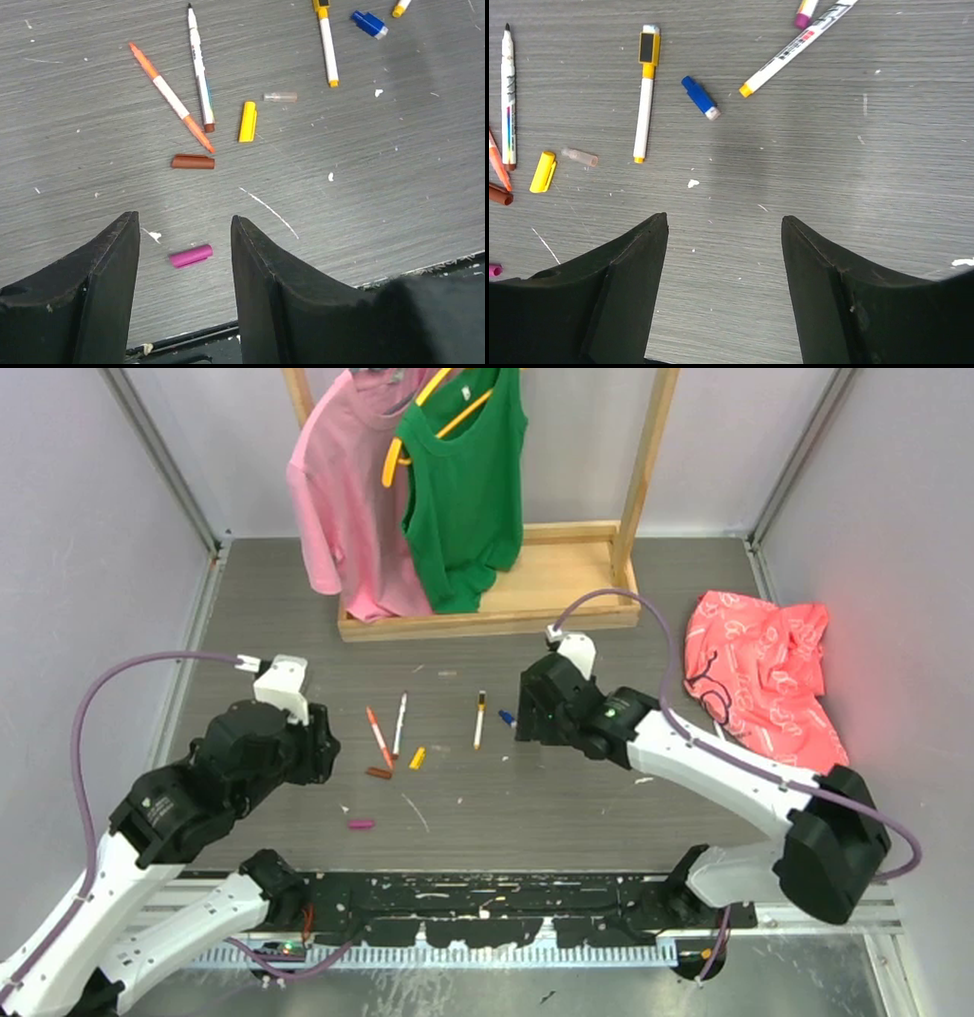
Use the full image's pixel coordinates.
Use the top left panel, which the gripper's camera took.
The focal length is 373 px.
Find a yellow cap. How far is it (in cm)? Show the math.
Pixel: (247, 122)
Edges: (246, 141), (251, 101)
Size in the image = √((251 - 246)² + (141 - 101)²) = 40 px
Actual size ≈ 4.1 cm
Distance = focal length · actual size / size in the image = 373 · 4.1 / 40 = 38.2 cm
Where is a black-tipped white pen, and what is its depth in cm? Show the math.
Pixel: (200, 68)
Edges: (188, 5), (210, 131)
Size in the image = √((210 - 188)² + (131 - 5)²) = 128 px
Actual size ≈ 13.3 cm
Distance = focal length · actual size / size in the image = 373 · 13.3 / 128 = 38.8 cm
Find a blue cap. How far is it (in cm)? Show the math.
Pixel: (369, 24)
Edges: (352, 13), (385, 33)
Size in the image = √((385 - 352)² + (33 - 13)²) = 39 px
Actual size ≈ 4.1 cm
Distance = focal length · actual size / size in the image = 373 · 4.1 / 39 = 39.2 cm
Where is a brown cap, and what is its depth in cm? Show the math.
Pixel: (193, 162)
Edges: (172, 161), (214, 162)
Size in the image = √((214 - 172)² + (162 - 161)²) = 42 px
Actual size ≈ 4.2 cm
Distance = focal length · actual size / size in the image = 373 · 4.2 / 42 = 37.3 cm
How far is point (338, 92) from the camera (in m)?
0.39
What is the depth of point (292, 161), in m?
0.38
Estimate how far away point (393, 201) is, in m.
0.39
